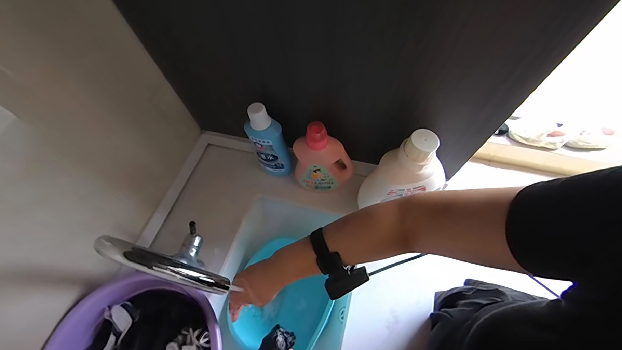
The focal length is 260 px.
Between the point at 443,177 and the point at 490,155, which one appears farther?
the point at 490,155

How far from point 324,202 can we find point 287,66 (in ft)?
1.178

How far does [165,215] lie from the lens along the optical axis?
69.2cm

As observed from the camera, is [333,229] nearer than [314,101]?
Yes

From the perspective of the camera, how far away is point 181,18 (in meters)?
0.468

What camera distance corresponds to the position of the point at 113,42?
19.04 inches

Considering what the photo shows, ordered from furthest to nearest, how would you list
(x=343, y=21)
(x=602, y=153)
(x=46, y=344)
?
(x=602, y=153)
(x=46, y=344)
(x=343, y=21)

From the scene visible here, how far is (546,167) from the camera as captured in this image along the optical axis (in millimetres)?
1574

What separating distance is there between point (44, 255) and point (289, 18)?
22.23 inches

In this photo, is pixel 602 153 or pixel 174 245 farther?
pixel 602 153

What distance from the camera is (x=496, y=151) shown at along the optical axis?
5.207 feet

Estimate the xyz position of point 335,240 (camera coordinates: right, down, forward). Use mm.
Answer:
(35, 95, 380)

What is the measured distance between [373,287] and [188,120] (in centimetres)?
64.1

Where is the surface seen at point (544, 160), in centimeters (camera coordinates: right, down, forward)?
(136.1, -8.5, 153.1)

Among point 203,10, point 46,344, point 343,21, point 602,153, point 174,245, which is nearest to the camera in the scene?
point 343,21

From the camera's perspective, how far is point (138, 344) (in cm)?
49.2

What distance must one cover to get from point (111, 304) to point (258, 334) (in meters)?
0.322

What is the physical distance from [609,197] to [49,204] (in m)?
0.726

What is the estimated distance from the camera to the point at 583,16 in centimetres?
29.3

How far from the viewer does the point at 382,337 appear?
547 millimetres

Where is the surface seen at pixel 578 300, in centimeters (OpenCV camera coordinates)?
(23.6, 11.1, 23.2)

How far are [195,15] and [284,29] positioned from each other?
0.549ft

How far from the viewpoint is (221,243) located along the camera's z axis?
68.6 centimetres
